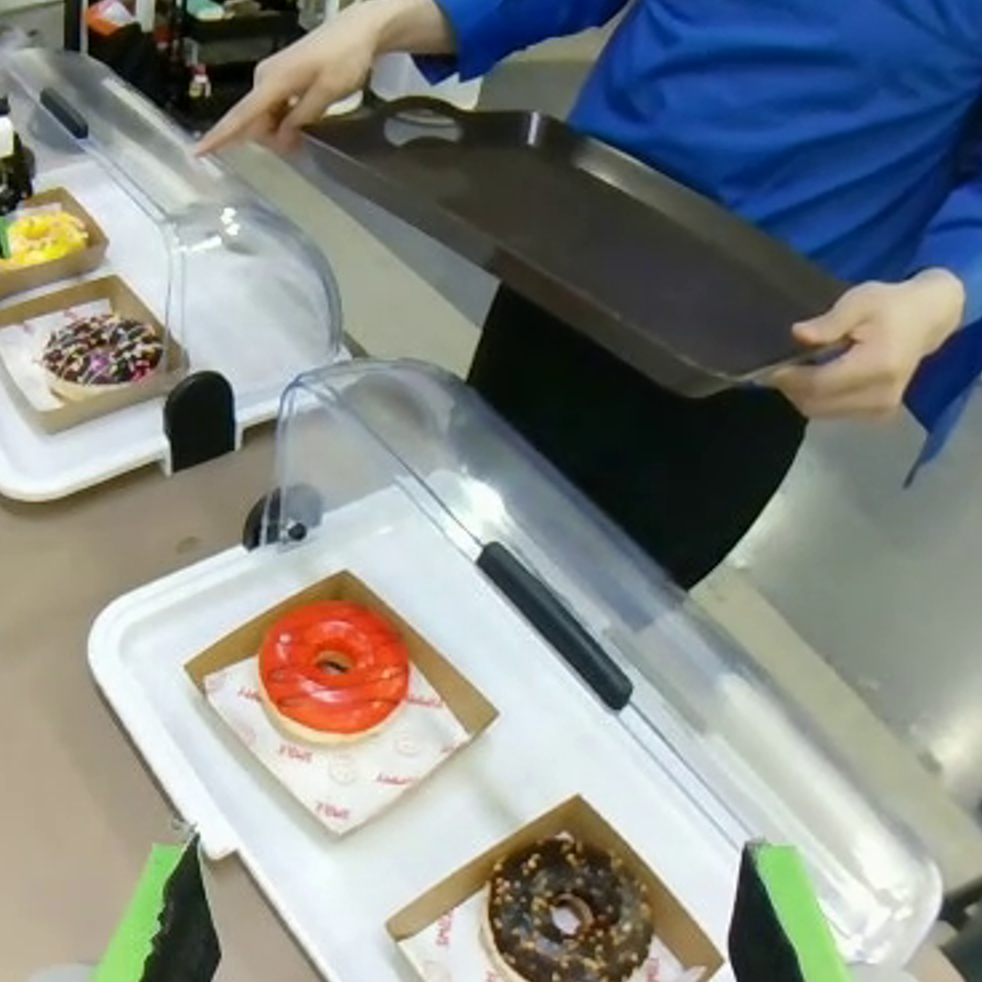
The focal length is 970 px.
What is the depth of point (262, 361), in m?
0.711
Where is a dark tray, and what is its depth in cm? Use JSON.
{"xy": [679, 286], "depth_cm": 60.6}
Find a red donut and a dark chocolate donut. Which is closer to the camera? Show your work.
Red donut: at (334, 665), depth ≈ 57.0 cm
Dark chocolate donut: at (553, 884), depth ≈ 50.5 cm
Compare the depths: 50.5 < 57.0
Answer: dark chocolate donut
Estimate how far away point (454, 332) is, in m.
2.384
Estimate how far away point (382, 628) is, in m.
0.588
